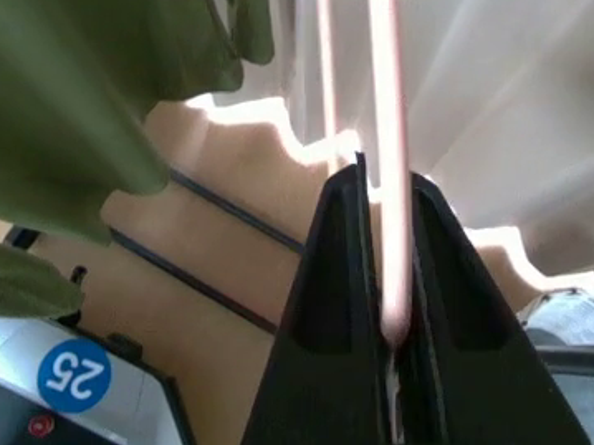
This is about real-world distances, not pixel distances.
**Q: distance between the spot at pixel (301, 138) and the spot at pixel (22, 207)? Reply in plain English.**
roughly 62.4 centimeters

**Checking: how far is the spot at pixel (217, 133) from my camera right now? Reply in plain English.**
The spot at pixel (217, 133) sits about 105.5 centimeters away.

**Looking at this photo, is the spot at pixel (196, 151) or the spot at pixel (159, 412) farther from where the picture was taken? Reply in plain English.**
The spot at pixel (196, 151), by depth.

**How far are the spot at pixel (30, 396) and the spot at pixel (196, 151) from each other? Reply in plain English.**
Best guess: 49.6 centimeters.

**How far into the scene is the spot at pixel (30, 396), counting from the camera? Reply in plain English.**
It's roughly 82.1 centimeters from the lens.

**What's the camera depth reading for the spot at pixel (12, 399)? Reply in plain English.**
The spot at pixel (12, 399) sits about 81.6 centimeters away.

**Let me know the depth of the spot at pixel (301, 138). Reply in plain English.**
Roughly 103.7 centimeters from the viewpoint.

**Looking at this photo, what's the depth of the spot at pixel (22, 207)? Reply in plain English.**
The camera is 48.7 centimeters from the spot at pixel (22, 207).

